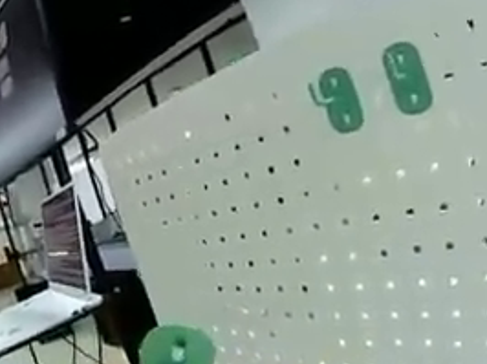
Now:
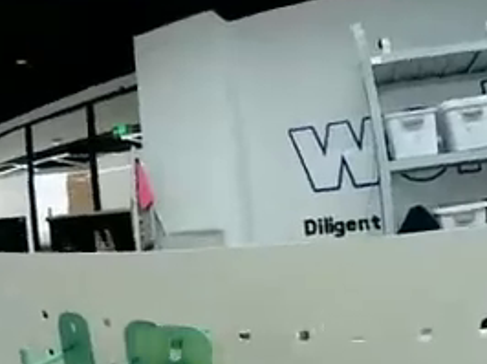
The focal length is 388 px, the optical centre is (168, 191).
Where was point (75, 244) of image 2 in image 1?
hidden
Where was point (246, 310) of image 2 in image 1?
[463, 5]
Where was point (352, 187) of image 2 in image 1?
hidden
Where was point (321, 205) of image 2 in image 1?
hidden
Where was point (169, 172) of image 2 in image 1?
hidden
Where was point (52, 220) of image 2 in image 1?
hidden
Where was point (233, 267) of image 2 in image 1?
out of view
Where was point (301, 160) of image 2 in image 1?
hidden
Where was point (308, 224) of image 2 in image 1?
hidden
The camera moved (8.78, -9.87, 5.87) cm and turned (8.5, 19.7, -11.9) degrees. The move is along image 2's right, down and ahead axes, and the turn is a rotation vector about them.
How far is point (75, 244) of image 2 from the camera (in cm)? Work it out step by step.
Same point in image 1: hidden, so can't triangulate
Depth: about 350.0 cm
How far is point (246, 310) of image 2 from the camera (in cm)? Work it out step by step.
Same point in image 1: (463, 5)
Lens distortion: too large to triangulate
Depth: about 15.8 cm
